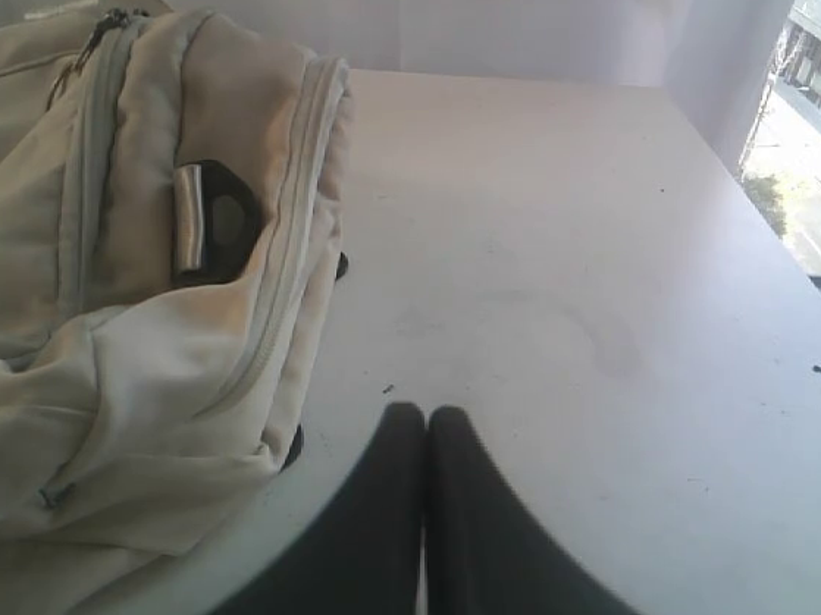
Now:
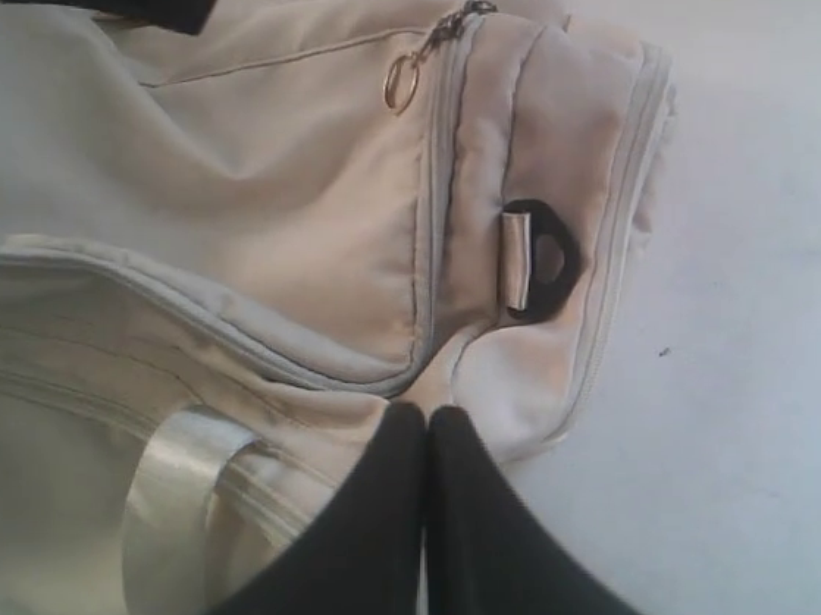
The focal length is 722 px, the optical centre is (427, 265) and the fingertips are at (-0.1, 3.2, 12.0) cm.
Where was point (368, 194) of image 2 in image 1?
[10, 177]
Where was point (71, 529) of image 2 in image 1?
out of view
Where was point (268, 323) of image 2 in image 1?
out of view
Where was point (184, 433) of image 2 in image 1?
out of view
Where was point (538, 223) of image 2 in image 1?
[213, 183]
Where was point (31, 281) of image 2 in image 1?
out of view
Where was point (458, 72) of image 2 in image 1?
[121, 51]
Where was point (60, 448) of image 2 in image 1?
out of view
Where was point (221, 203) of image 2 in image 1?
out of view
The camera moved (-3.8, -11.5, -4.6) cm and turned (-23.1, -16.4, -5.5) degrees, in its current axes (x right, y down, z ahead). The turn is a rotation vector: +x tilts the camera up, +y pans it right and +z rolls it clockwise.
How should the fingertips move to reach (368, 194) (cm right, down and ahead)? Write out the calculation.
Match in image 1: (10, 177)
Lens distortion: small
Corrected for the turn = (10, 177) rotated by (23.1, 16.4, 5.5) degrees = (240, -156)
Parallax in y = -156 - 194 = -350 px
Pixels from centre = -156 - 265 = -421 px
Depth = (focal length * move down - pixels from centre * move ahead) / parallax = (722 * (-11.5) - (-421) * (-4.6)) / (-350) = (-8303 - 1936.6) / (-350) = -10239.6 / (-350) = 29.3 cm
Right of the camera = (x - centre x) * depth / focal length = (368 - 427) * 29.3 / 722 = -2.4 cm
Down from the camera = (y - centre y) * depth / focal length = (194 - 265) * 29.3 / 722 = -2.9 cm
From the fingertips = (right, down, depth) - fingertips = (-2.4, -2.9, 29.3) - (-0.1, 3.2, 12.0) = (-2.3, -6.1, 17.3) cm
If I closed now, would that point be between the fingertips? no
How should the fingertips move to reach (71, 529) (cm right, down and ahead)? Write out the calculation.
Match in image 1: out of view, so can't triangulate
Depth by eye ≈ 28.8 cm
Right of the camera ≈ -14.0 cm
Down from the camera ≈ 10.4 cm
From the fingertips = (right, down, depth) - fingertips = (-14.0, 10.4, 28.8) - (-0.1, 3.2, 12.0) = (-13.9, 7.2, 16.8) cm
If I closed now, would that point be between the fingertips? no
